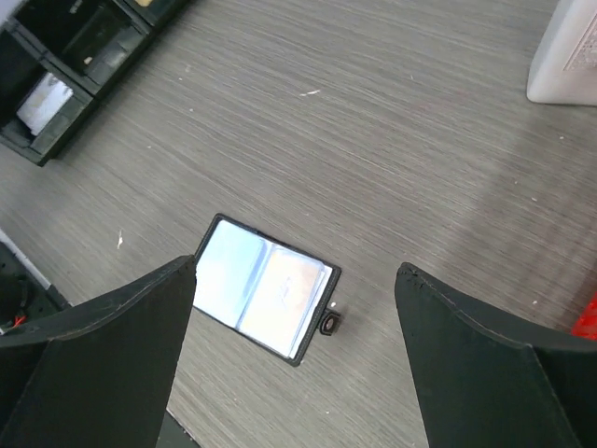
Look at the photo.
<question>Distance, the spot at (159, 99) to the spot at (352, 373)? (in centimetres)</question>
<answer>Around 41.5 cm, point to point.</answer>
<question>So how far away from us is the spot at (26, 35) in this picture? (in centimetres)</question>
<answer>Estimated at 48.2 cm.</answer>
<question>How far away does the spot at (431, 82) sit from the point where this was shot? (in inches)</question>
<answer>Depth: 14.9 in.</answer>
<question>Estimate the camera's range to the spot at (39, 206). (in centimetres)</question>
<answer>The camera is 50.5 cm from the spot at (39, 206).</answer>
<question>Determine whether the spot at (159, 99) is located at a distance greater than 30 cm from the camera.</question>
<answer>Yes</answer>
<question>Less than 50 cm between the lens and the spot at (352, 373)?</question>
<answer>Yes</answer>
